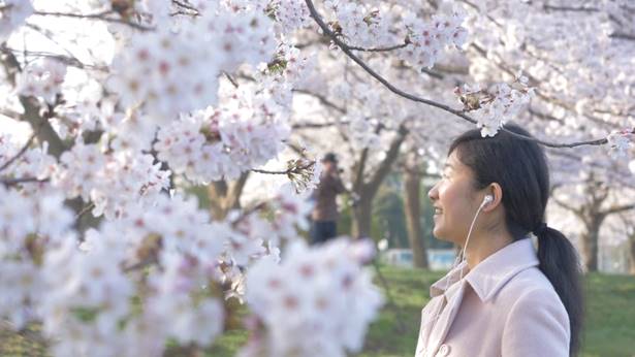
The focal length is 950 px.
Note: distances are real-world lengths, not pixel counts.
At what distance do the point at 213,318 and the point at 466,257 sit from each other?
168 cm

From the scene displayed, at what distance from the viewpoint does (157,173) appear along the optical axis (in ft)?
5.97

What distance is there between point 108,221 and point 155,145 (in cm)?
16

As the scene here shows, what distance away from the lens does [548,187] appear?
2.73 metres

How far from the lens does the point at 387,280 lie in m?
12.3

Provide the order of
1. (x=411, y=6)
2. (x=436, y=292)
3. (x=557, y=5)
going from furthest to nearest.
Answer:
(x=557, y=5) → (x=411, y=6) → (x=436, y=292)

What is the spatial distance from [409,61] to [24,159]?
188cm

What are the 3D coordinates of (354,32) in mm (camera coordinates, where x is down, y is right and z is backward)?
(-523, 133, -3393)

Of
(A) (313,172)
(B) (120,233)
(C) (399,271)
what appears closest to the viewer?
(B) (120,233)

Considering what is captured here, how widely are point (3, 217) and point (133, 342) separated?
265 mm

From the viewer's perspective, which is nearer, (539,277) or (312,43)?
(539,277)

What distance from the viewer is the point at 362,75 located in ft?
36.9

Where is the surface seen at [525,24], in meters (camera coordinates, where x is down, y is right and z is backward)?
(-1.44, 1.94, -8.85)

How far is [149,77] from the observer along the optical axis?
125cm

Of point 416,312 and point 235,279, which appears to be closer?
point 235,279

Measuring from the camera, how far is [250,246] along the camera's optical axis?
1.51 meters

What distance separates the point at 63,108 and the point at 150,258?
0.61 metres

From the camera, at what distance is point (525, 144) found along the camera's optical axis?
269 cm

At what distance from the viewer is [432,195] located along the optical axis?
2.67 meters

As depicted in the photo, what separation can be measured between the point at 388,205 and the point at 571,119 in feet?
81.5

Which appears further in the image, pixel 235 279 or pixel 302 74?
pixel 302 74

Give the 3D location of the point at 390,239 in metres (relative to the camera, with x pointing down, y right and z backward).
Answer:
(2.51, 3.00, -38.78)

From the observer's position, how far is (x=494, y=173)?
263 centimetres
